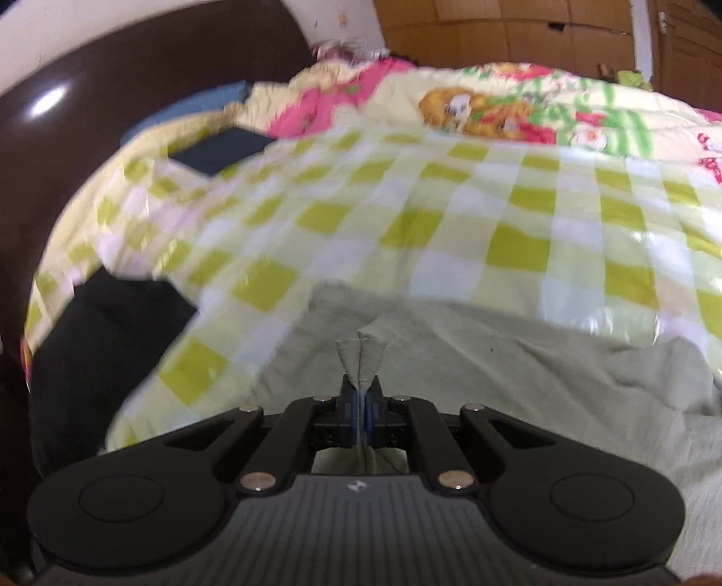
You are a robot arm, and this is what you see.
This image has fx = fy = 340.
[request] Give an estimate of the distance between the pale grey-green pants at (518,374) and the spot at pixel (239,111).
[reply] around 91.9 centimeters
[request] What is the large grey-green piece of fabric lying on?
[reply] It is lying on a bed covered with a checked sheet.
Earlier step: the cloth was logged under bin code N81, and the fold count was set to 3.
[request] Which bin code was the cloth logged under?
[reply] N81
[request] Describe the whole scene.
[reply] A black gripper is pinching a fold of a grey-green garment spread on a bed with a yellow-green and white checked sheet. Dark cloth items lie toward the left, and a colourful printed fabric is at the far side. Brown wooden panels are visible in the background.
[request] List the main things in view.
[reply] Gripper, grey-green garment, bed, checked sheet, dark cloths, colourful printed fabric, wooden panels
